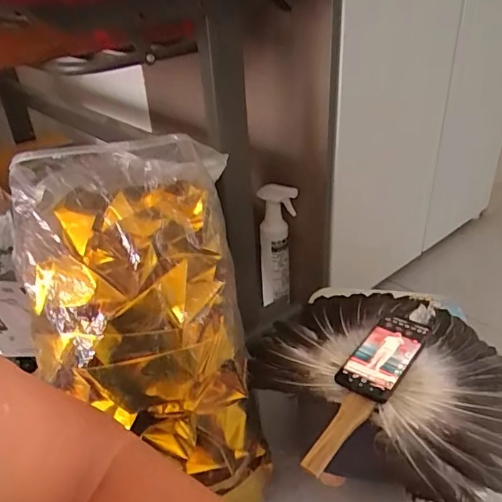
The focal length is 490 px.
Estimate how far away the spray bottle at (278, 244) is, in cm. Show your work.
Edges: (275, 183), (275, 302)
Real size across the view: about 24.1 cm
Size in the image = 302 - 183 = 119 px
Distance from the camera = focal length * real size / size in the image = 490 * 24.1 / 119 = 99.2 cm
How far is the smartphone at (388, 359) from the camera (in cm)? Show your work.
Edges: (408, 319), (356, 394)
Real size across the view: about 12.5 cm
Size in the image = sqrt((408 - 356)^2 + (394 - 319)^2) = 91 px
Distance from the camera = focal length * real size / size in the image = 490 * 12.5 / 91 = 67.3 cm
